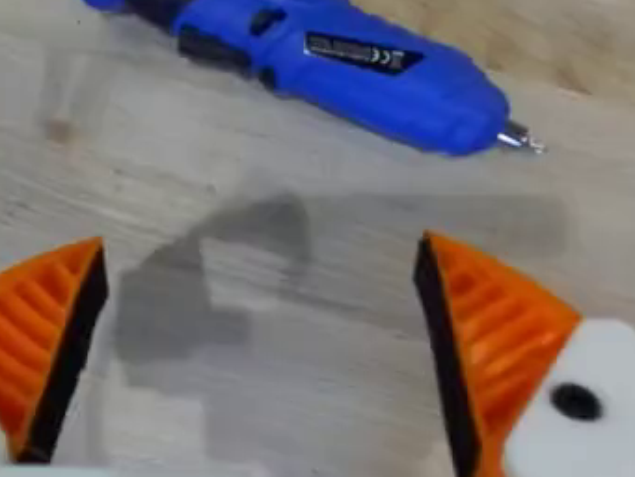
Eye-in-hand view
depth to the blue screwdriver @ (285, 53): 12 inches
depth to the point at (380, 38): 12 inches
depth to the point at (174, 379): 13 inches
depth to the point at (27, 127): 13 inches
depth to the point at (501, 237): 14 inches
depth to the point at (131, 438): 13 inches
